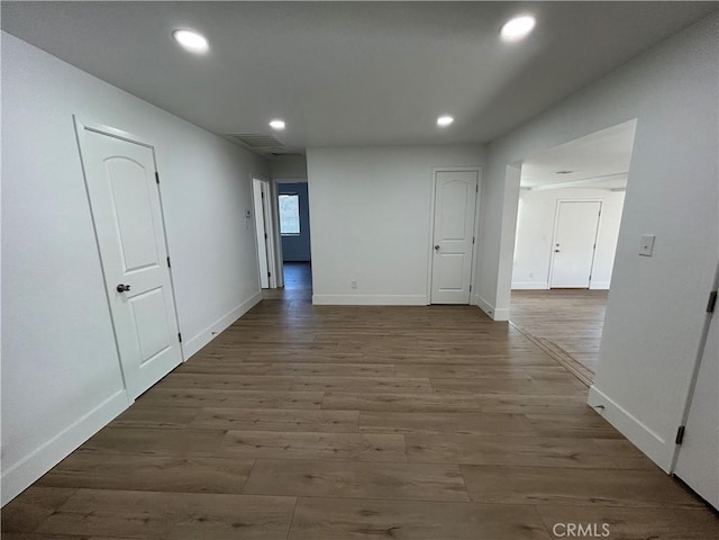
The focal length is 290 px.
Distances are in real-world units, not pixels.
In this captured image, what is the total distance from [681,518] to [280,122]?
4.01m

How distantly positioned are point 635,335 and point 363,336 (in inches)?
96.0

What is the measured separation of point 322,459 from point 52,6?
2669 millimetres

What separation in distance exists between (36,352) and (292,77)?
7.54ft

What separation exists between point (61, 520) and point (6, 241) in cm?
142

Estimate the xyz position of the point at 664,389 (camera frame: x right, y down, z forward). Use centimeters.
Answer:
(175, 69, 165)

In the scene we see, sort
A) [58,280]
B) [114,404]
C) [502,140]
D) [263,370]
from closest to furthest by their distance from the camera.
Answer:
[58,280]
[114,404]
[263,370]
[502,140]

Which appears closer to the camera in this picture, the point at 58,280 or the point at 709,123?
the point at 709,123

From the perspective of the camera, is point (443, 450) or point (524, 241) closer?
point (443, 450)

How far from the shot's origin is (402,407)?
7.27 ft

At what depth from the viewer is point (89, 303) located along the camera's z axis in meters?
1.94

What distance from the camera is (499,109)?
2691 mm

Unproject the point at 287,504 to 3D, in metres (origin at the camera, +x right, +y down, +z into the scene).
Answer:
(-0.37, 1.20, 1.48)

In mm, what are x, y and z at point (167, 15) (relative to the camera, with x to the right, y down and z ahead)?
(-922, -1224, 1384)

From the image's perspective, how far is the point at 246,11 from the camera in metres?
1.36

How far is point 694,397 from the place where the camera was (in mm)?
1514

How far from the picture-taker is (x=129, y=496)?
1531mm

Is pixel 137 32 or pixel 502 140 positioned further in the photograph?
pixel 502 140

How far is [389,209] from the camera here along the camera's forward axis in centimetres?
448

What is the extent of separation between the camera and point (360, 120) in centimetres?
301

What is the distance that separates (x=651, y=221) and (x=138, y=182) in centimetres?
366

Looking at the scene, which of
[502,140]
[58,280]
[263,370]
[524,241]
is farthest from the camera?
[524,241]

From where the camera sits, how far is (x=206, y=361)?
295cm
